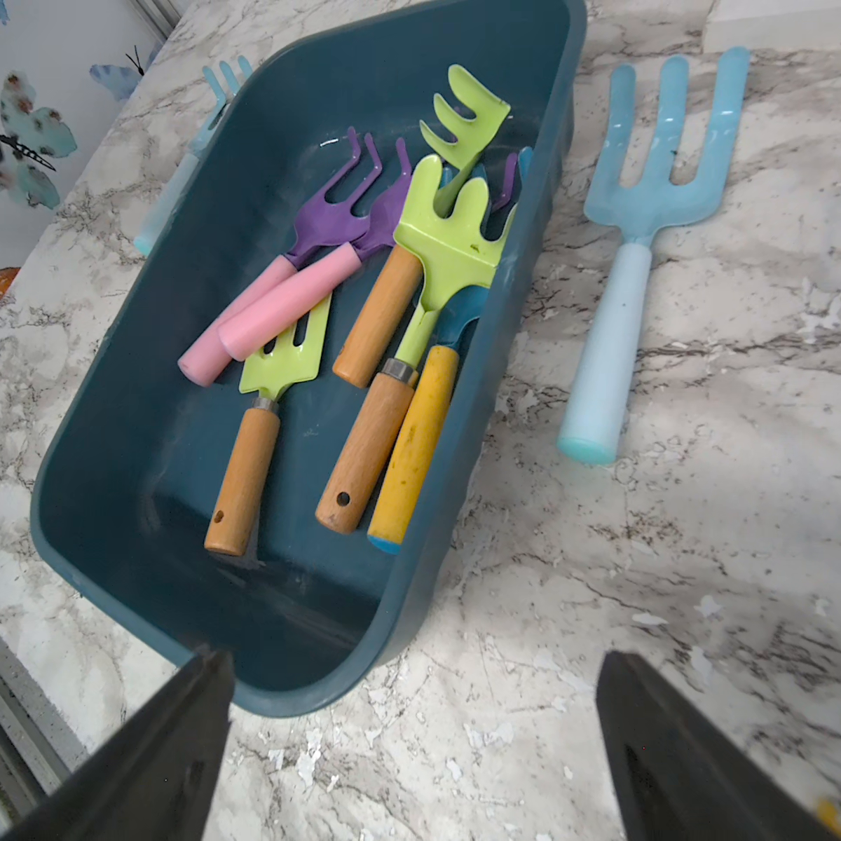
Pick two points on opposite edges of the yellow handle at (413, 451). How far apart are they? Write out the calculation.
Actual size ≈ 9.8 cm
Edges: (381, 548), (448, 347)
Size in the image = sqrt((448 - 381)^2 + (548 - 347)^2) = 212 px
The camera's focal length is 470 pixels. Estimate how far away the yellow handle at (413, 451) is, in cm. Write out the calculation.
Depth = focal length * actual size / size in the image = 470 * 9.8 / 212 = 21.7 cm
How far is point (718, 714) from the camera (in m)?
0.169
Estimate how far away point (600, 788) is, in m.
0.175
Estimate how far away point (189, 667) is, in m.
0.086
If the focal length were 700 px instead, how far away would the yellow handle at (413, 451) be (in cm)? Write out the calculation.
Depth = focal length * actual size / size in the image = 700 * 9.8 / 212 = 32.4 cm
